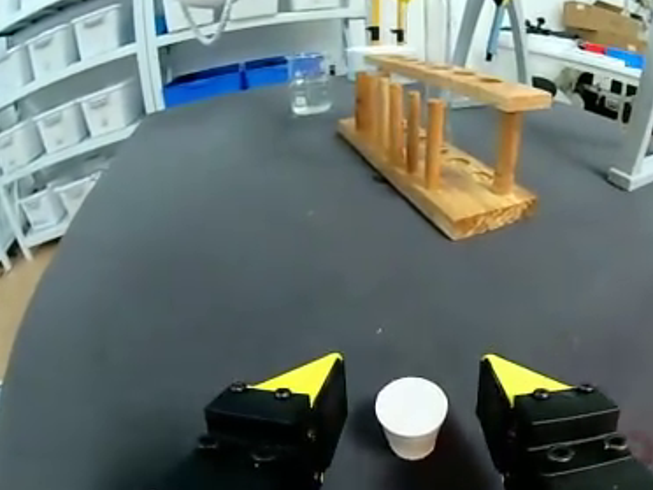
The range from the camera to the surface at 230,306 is 7.4 inches.
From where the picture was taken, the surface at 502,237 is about 8.1 inches away.
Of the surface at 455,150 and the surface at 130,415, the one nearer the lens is the surface at 130,415.
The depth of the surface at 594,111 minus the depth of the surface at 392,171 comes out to 86.8 inches.
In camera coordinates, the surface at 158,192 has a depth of 12.9 inches.
